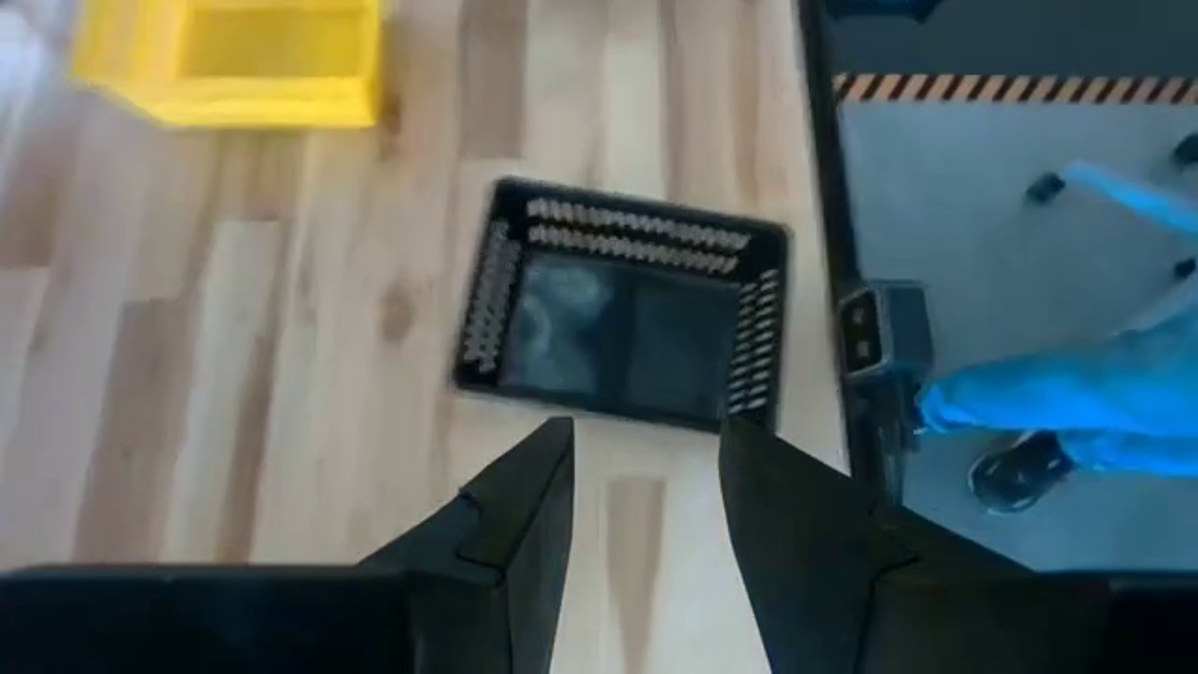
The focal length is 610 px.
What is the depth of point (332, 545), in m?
0.312
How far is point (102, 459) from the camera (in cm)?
31.6
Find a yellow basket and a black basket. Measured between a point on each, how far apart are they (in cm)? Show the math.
Yellow basket: pixel (214, 62), depth ~ 37.9 cm
Black basket: pixel (626, 309), depth ~ 35.0 cm
Difference in the image plane ~ 30.3 cm
Depth difference = 37.9 - 35.0 = 2.9 cm
Distance = sqrt(difference in the image plane**2 + depth difference**2) = sqrt(30.3**2 + 2.9**2) = 30.4 cm
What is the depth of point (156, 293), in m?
0.340
